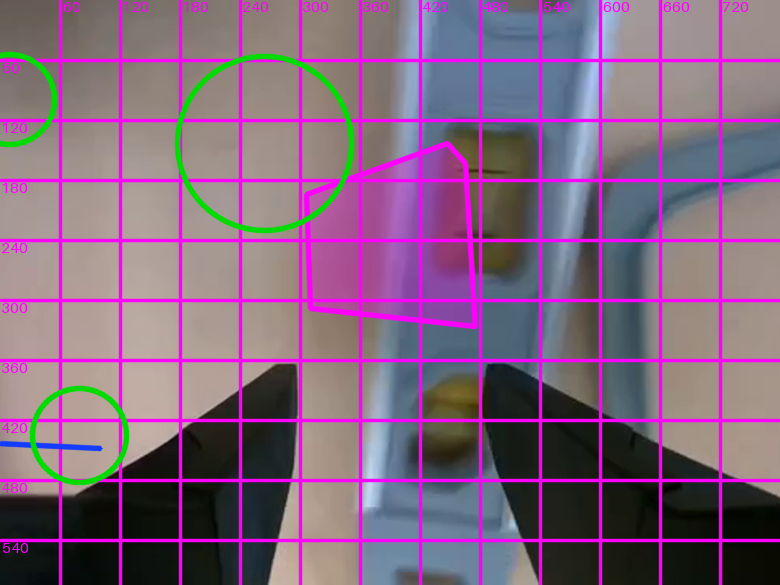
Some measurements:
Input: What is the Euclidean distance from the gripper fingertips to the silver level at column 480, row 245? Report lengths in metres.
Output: approx. 0.036 m
